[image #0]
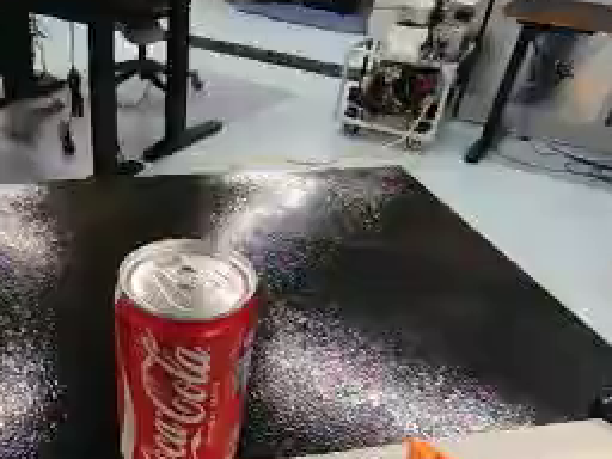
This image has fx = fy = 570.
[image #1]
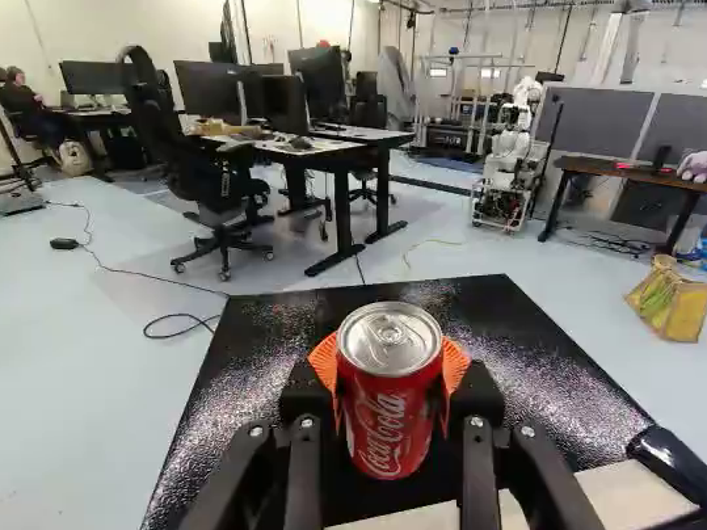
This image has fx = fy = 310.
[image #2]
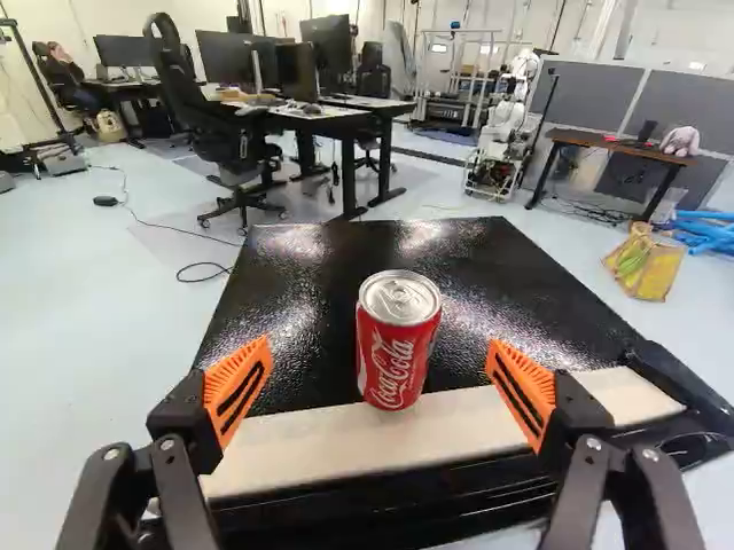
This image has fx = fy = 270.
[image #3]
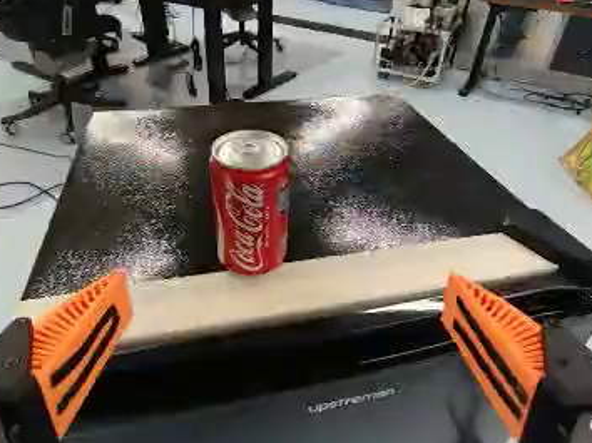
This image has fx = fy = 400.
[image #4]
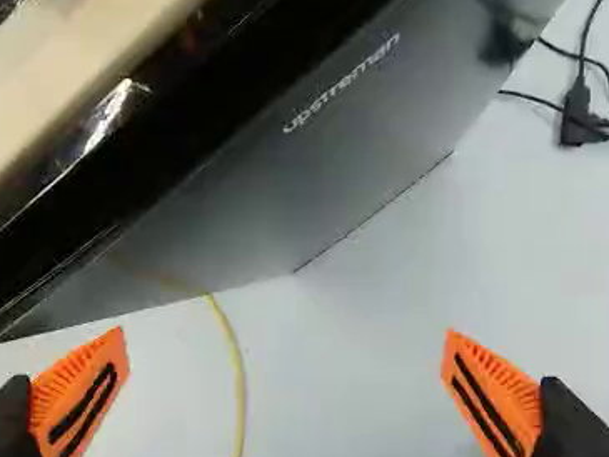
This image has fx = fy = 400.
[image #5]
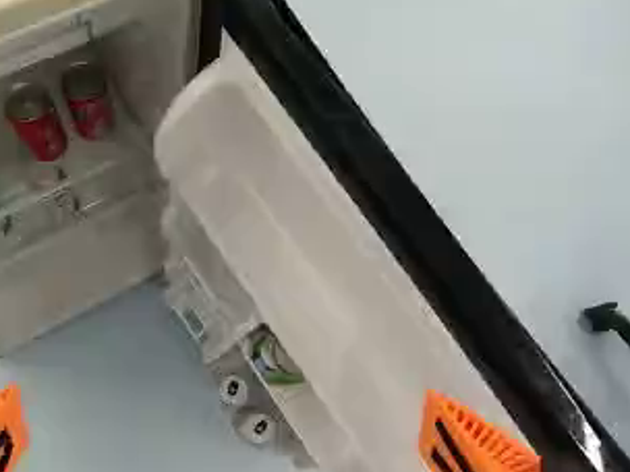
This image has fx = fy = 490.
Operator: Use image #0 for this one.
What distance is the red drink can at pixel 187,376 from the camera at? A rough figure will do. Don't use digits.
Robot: twenty-one centimetres
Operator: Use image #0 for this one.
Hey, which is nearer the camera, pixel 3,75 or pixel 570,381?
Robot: pixel 570,381
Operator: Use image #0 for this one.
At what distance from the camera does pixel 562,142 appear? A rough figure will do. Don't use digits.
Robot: three hundred fifty-three centimetres
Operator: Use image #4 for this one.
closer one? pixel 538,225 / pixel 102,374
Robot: pixel 102,374
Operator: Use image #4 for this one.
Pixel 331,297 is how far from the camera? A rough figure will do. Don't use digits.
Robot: ninety-three centimetres
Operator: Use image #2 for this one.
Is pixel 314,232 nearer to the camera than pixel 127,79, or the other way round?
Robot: pixel 314,232
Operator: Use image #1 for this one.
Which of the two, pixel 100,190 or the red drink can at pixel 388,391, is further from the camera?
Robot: pixel 100,190
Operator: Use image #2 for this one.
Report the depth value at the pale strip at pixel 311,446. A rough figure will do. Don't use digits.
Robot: twenty centimetres
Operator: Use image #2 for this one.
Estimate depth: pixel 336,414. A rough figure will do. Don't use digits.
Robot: twenty-two centimetres
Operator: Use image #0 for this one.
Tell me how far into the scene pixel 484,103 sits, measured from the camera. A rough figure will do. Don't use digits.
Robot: three hundred fifty-five centimetres
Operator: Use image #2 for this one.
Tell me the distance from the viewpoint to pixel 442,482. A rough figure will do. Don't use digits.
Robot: nineteen centimetres
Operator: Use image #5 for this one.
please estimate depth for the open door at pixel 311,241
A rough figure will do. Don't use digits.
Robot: thirty-eight centimetres
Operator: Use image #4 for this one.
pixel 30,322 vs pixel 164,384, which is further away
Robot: pixel 164,384
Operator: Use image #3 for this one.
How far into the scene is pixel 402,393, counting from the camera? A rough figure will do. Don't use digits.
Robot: thirty-three centimetres
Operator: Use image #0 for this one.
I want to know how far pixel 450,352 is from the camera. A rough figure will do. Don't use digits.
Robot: thirty-eight centimetres
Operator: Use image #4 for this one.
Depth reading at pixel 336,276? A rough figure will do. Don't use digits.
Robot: ninety-three centimetres
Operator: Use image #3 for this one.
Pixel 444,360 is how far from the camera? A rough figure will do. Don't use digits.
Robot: thirty-two centimetres
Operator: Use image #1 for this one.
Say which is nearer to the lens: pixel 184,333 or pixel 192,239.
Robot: pixel 184,333
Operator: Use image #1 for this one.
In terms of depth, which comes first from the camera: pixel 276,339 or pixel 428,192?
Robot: pixel 276,339
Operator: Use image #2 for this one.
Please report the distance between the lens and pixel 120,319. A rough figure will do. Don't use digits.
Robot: one hundred thirty-one centimetres
